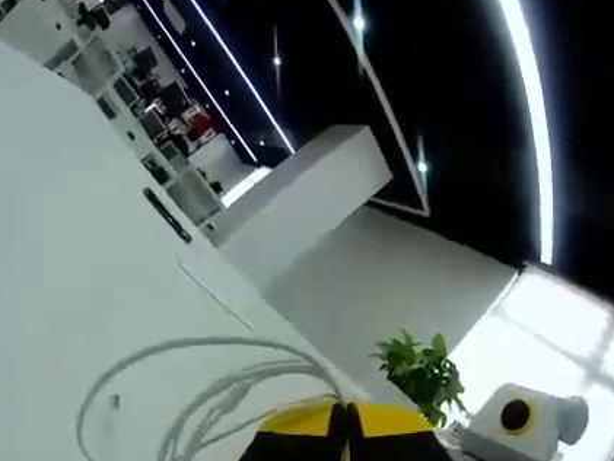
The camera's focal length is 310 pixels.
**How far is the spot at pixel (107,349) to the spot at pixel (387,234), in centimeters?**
~347.6 cm

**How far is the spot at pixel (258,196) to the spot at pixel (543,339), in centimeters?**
~281.7 cm

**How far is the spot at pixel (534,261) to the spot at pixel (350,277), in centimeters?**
~189.4 cm

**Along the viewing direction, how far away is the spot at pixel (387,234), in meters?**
~3.453 m

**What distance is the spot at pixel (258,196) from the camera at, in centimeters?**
~294.3 cm

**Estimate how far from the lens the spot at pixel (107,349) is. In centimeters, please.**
~13.3 cm

